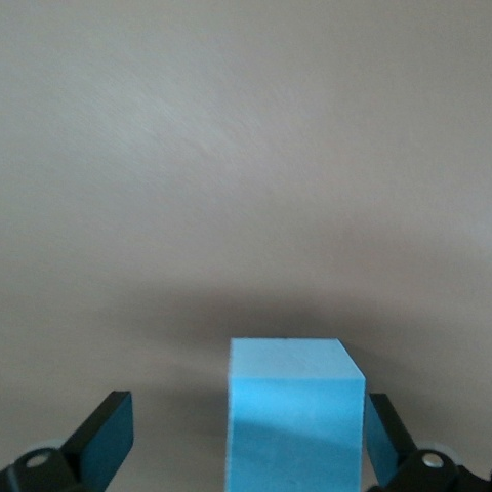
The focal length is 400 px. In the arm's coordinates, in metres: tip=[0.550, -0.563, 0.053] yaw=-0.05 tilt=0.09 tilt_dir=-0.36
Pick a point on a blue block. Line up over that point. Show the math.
Blue block: pixel (296, 388)
Where the gripper would land: (250, 400)
Offset right in the image ≈ 0.020 m
Offset up in the image ≈ 0.004 m
Image right, in the arm's axes = (cos(yaw), sin(yaw)) = (cos(-0.05), sin(-0.05)) = (0.999, -0.050)
Image up, in the arm's axes = (-sin(yaw), cos(yaw)) = (0.050, 0.999)
Move = offset right × image right + offset up × image up = 0.020 × (0.999, -0.050) + 0.004 × (0.050, 0.999) = (0.020, 0.003) m
Goal = tip + move = (0.550, -0.563) + (0.020, 0.003) = (0.570, -0.560) m
Distance to move = √(0.020² + 0.003²) = 0.02022 m
Lined up before the move (within 0.02 m)? 0.02022 ≥ 0.02, so no
